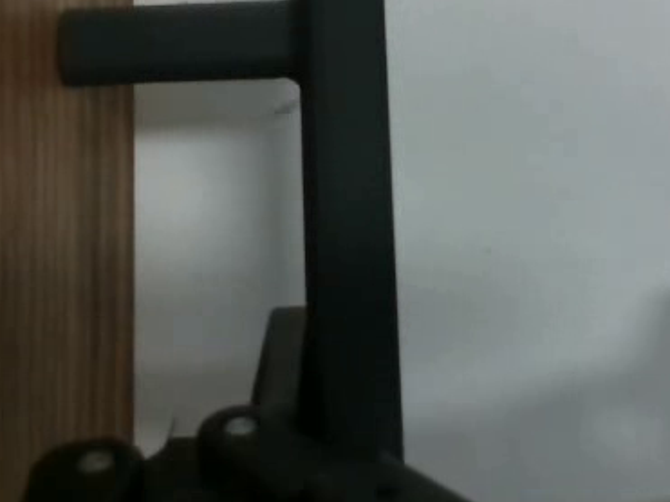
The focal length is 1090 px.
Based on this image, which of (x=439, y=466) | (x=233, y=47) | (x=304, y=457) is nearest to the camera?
(x=304, y=457)

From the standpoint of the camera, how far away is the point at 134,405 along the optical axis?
0.789 ft

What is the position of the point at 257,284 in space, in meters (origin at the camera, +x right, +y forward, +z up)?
(-0.017, 0.244, -0.007)

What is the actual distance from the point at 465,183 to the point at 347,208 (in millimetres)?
82

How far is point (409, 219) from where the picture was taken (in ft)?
0.80

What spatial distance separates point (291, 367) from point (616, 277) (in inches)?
4.09

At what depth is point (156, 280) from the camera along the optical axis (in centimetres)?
24.6

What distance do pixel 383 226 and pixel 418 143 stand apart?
0.08m

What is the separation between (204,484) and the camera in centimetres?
13.7

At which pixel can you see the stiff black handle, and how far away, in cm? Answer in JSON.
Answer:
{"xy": [340, 156], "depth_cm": 16.9}

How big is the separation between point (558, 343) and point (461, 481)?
0.119 ft

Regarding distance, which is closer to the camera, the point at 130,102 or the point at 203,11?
the point at 203,11

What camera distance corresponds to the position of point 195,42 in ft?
0.58

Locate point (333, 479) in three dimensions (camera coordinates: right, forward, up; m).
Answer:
(0.000, 0.120, -0.025)

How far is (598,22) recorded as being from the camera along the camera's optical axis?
0.811 ft

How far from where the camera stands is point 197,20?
0.18 meters

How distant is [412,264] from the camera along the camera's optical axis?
24.2cm

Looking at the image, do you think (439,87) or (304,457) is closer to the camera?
(304,457)
